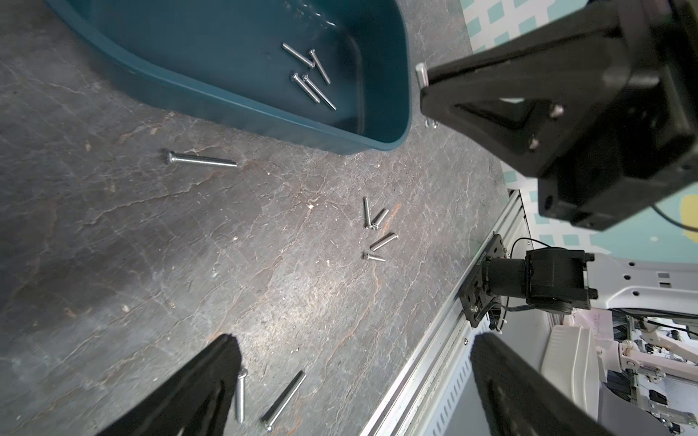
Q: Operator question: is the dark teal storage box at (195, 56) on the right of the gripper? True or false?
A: False
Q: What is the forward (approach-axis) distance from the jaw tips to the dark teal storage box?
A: The remaining forward travel before the fingers are even with the dark teal storage box is 14.2 centimeters.
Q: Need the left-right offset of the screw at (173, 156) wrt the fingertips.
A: I need to move sideways to line up with the screw at (173, 156), and the move is 11.8 centimeters to the left.
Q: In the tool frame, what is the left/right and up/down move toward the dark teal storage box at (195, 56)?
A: Aligning the claw with the dark teal storage box at (195, 56) in the gripper's own frame takes 11.3 centimeters to the left and 10.2 centimeters up.
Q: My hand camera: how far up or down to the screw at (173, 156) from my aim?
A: Relative to where the jaws point in the wrist view, the screw at (173, 156) is 4.6 centimeters up.
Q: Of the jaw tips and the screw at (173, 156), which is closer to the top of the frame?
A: The screw at (173, 156) is closer to the top edge than the jaw tips.
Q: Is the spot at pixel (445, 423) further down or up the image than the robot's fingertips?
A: In the image, the spot at pixel (445, 423) appears further down.
